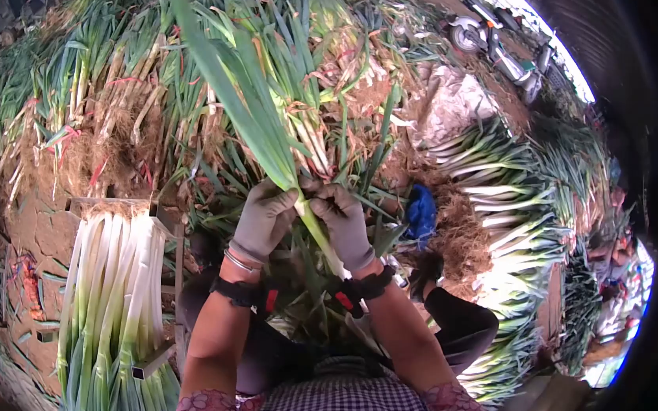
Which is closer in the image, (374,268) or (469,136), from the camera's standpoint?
(374,268)

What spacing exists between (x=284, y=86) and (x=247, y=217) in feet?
1.66

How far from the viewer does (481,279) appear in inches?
29.98

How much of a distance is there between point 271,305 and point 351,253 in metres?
0.15

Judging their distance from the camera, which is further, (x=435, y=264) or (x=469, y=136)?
(x=469, y=136)

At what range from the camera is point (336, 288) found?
1.207 feet

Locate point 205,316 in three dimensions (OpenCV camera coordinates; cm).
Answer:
(-16.5, 16.0, 28.0)

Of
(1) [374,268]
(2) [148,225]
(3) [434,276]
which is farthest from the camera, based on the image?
(3) [434,276]

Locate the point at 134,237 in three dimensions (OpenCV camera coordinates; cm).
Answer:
(-43.8, 8.4, 41.6)

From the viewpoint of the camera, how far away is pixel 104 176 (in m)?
0.54

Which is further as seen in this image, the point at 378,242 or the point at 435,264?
the point at 435,264

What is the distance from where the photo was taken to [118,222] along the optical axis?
1.351ft

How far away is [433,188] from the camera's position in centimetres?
100.1

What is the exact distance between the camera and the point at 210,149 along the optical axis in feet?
2.14

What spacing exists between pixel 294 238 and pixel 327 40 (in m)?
0.68

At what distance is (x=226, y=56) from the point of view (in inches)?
10.77

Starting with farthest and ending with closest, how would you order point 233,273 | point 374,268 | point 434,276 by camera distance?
point 434,276
point 374,268
point 233,273

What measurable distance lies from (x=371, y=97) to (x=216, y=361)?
839mm

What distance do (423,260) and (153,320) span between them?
0.91 m

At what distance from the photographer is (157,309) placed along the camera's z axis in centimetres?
44.7

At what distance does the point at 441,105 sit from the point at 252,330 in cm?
143.3

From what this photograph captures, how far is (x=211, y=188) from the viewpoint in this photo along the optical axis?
709 mm

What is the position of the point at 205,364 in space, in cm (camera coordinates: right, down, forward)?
(-15.1, 21.4, 23.6)
